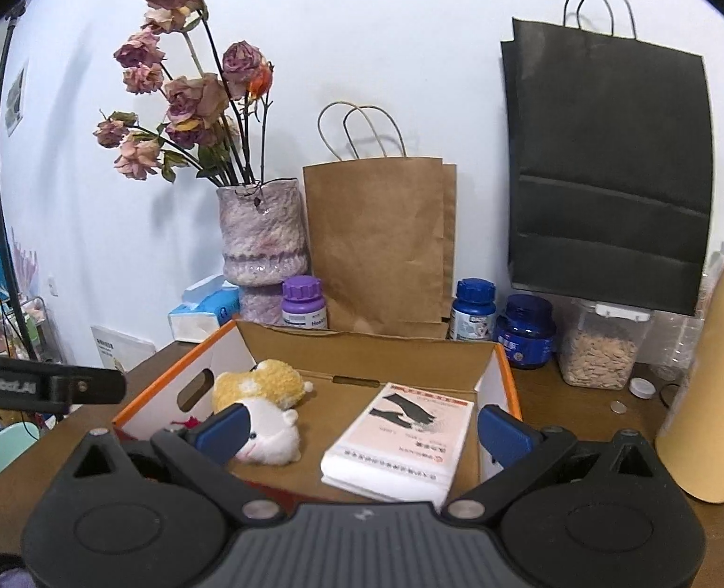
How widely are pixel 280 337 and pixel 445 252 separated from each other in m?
0.241

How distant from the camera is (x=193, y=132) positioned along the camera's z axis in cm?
35.7

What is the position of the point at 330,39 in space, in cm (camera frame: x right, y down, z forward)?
(-5.0, -40.1, 44.2)

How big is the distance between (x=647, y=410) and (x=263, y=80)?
0.575 metres

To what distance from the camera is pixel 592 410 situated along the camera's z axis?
1.095ft

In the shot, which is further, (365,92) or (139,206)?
(139,206)

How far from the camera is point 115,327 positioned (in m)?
0.918

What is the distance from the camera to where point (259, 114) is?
51.8 cm

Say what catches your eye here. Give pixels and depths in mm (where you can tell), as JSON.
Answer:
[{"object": "white packet", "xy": [402, 446], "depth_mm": 254}, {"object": "tan paper cup", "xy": [703, 390]}, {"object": "black bag", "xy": [609, 173], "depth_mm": 292}, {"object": "brown paper bag", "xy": [378, 239], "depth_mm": 449}, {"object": "seed jar", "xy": [600, 347], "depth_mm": 355}, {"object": "orange cardboard box", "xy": [509, 385], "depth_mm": 281}]

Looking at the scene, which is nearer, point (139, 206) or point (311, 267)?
point (311, 267)

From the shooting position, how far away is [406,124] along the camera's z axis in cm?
45.7

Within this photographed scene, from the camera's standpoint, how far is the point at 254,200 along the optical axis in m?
0.445

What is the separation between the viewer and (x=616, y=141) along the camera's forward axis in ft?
0.911

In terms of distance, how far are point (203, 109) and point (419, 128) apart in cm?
28.8

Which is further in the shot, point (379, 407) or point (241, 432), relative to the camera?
point (379, 407)

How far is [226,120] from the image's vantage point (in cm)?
41.8

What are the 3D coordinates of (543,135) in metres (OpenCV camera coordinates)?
(0.191, -0.174, 0.311)

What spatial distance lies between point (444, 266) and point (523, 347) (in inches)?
5.97
